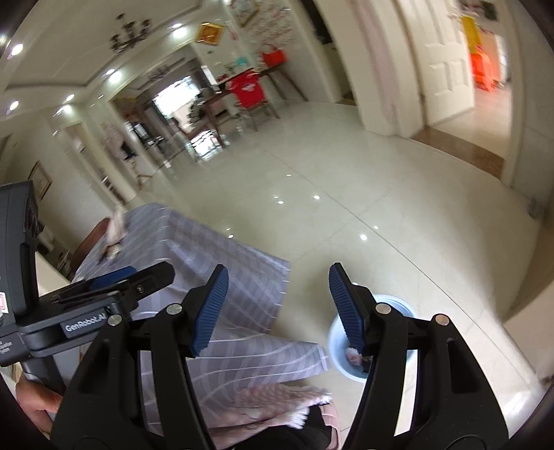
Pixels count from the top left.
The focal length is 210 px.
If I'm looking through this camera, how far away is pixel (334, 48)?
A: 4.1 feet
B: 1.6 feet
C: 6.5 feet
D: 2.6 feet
C
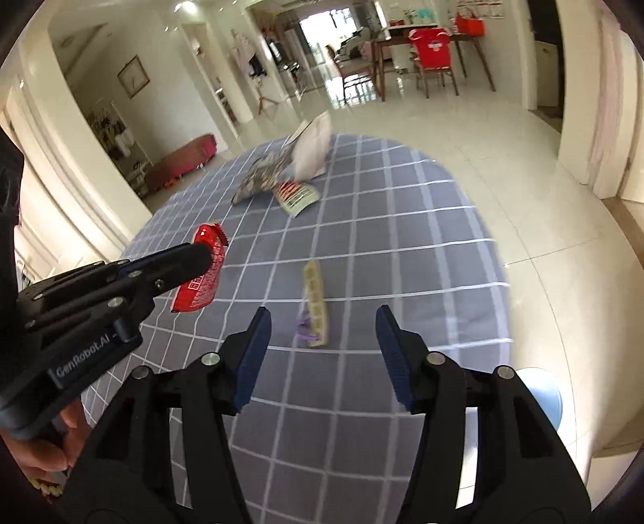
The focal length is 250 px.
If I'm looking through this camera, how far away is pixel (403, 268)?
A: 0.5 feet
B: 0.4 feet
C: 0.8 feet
A
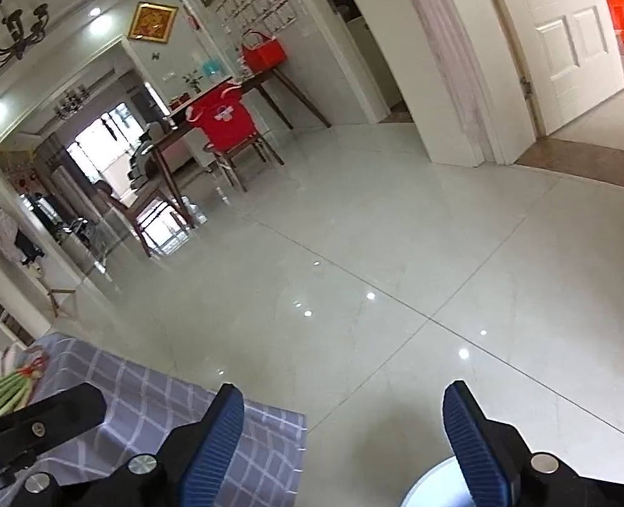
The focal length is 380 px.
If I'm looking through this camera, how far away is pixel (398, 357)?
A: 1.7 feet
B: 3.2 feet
B
